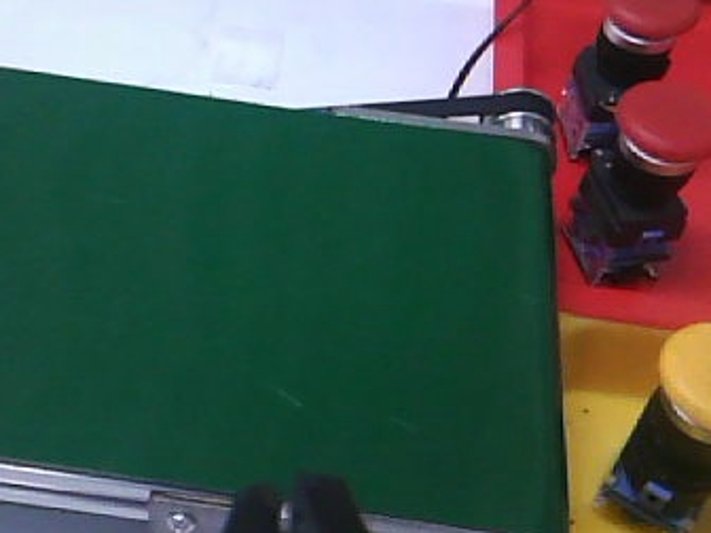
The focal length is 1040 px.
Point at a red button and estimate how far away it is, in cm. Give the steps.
Pixel: (652, 3)
Edges: (606, 4), (699, 4)
Size in pixels = 699 − 606 = 93 px
Physical size ≈ 3.5 cm
Distance = focal length × physical size ÷ size in pixels = 1040 × 3.5 ÷ 93 = 39.1 cm
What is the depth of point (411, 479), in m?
0.28
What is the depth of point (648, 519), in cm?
33.4
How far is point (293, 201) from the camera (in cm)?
33.6
